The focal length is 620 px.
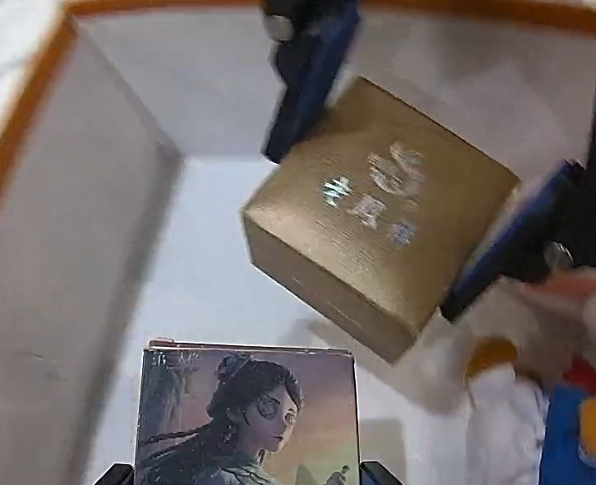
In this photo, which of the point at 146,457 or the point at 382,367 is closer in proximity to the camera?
the point at 146,457

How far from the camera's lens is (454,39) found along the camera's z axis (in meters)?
0.20

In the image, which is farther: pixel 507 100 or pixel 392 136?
pixel 507 100

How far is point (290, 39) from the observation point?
141 millimetres

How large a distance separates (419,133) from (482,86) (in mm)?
68

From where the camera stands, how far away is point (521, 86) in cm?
21.3

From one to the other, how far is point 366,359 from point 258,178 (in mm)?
99

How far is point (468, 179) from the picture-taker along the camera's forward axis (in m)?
0.16

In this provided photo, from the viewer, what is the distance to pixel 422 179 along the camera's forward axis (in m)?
0.16

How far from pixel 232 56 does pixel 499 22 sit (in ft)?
0.34

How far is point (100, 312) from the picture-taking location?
0.25 meters

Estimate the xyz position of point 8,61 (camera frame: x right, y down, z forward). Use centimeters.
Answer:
(-18.9, -12.6, 37.0)

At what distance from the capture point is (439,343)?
23.4 centimetres

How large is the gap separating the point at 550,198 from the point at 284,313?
0.15 metres

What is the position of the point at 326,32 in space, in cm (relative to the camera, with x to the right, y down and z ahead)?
(0.7, -4.8, 13.7)

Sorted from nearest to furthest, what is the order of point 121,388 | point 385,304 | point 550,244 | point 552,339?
point 550,244 → point 385,304 → point 552,339 → point 121,388

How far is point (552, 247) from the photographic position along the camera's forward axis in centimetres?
11.9

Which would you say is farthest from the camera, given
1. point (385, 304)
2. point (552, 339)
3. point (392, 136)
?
point (552, 339)

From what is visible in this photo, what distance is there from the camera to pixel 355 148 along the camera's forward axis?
0.17 metres

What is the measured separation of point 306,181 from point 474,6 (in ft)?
0.28

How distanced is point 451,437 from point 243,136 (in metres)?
0.16

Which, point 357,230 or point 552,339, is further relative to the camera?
point 552,339

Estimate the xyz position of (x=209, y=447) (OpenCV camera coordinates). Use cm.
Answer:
(-2.0, 4.6, 13.3)
